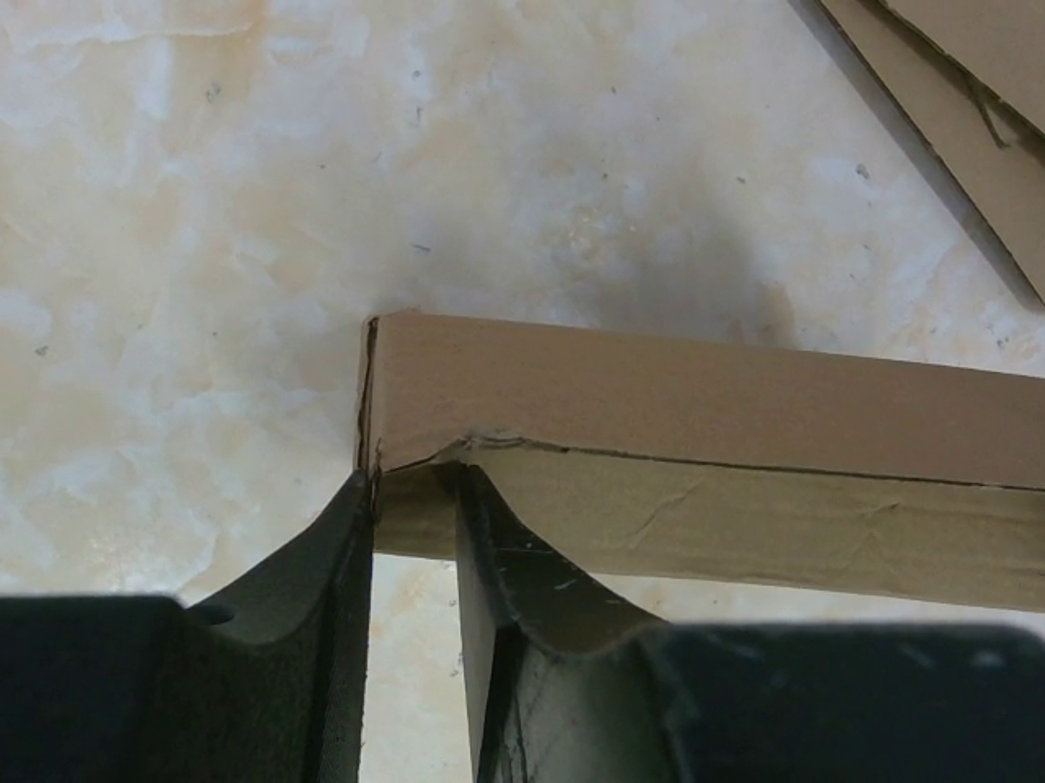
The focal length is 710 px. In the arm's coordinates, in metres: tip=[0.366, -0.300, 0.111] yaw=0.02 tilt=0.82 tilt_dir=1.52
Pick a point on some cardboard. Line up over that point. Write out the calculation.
Cardboard: at (704, 460)
Spot straight below the gripper: (419, 483)
Gap right in the image ≈ 0.052 m
Gap up in the image ≈ 0.008 m
Image right, in the arm's axes = (cos(yaw), sin(yaw)) = (cos(0.02), sin(0.02)) = (1.000, 0.020)
Image up, in the arm's axes = (-sin(yaw), cos(yaw)) = (-0.020, 1.000)
Move = gap right × image right + gap up × image up = 0.052 × (1.000, 0.020) + 0.008 × (-0.020, 1.000) = (0.052, 0.009) m
Target = tip + move = (0.366, -0.300) + (0.052, 0.009) = (0.418, -0.291) m
Distance to move = √(0.052² + 0.009²) = 0.053 m
Lined up before the move (within 0.02 m)? 0.053 ≥ 0.02, so no
